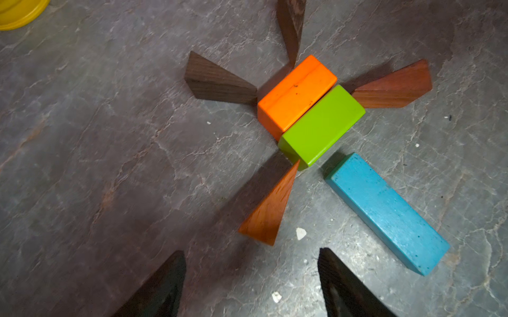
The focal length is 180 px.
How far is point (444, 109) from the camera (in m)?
0.16
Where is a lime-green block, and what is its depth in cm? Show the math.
Position in the image: (323, 124)
Endpoints: (306, 112), (334, 142)
Span in pixels = sqrt((334 - 306)^2 + (142 - 112)^2) = 41 px
Actual span ≈ 2.9 cm
Depth = focal length * actual span / span in pixels = 180 * 2.9 / 41 = 12.7 cm
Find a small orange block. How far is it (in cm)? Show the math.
Position in the image: (307, 83)
Endpoints: (279, 82), (307, 110)
Span in pixels = sqrt((307 - 279)^2 + (110 - 82)^2) = 40 px
Actual span ≈ 3.0 cm
Depth = focal length * actual span / span in pixels = 180 * 3.0 / 40 = 13.5 cm
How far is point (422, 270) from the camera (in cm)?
12.7
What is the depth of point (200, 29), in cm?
18.7
